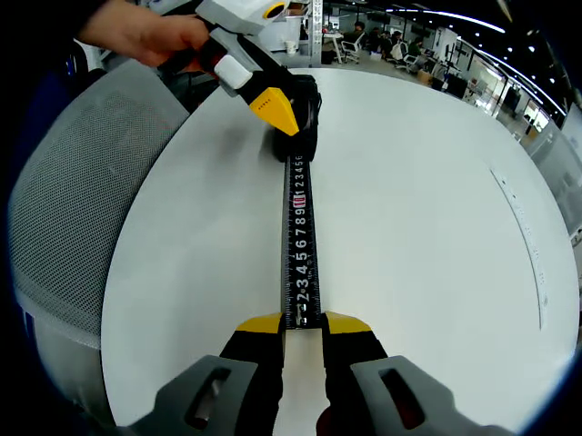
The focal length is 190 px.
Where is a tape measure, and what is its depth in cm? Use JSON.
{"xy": [302, 309], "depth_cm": 11.5}
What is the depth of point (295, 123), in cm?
15.6
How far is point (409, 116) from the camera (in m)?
0.276
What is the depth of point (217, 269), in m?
0.147
